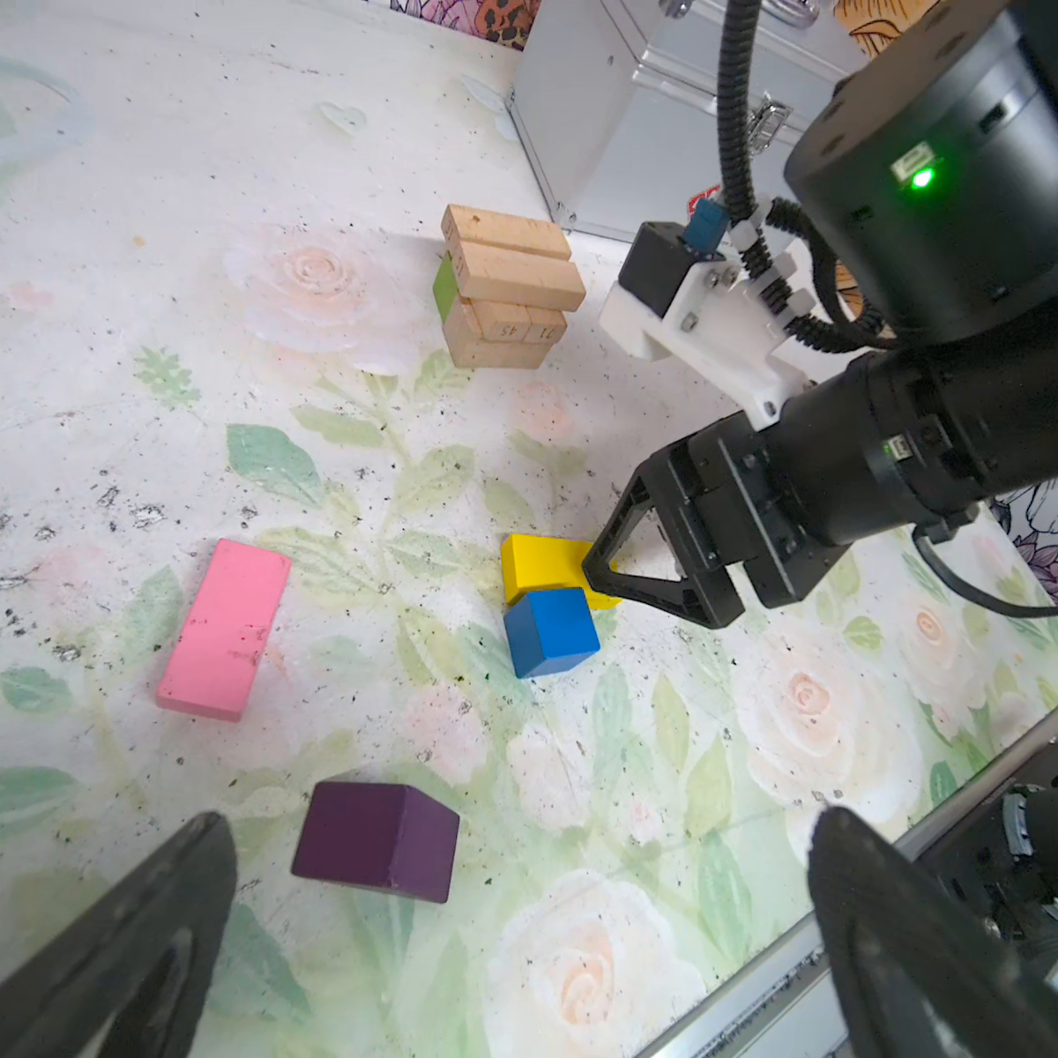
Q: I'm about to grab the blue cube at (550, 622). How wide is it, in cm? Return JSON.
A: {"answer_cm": 4.0}
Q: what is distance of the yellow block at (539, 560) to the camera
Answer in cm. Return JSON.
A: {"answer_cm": 29.5}
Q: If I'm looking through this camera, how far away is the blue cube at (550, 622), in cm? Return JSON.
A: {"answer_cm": 26.4}
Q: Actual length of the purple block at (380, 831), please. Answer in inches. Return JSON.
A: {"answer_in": 2.2}
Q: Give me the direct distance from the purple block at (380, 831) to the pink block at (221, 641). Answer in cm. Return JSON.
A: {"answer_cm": 8.7}
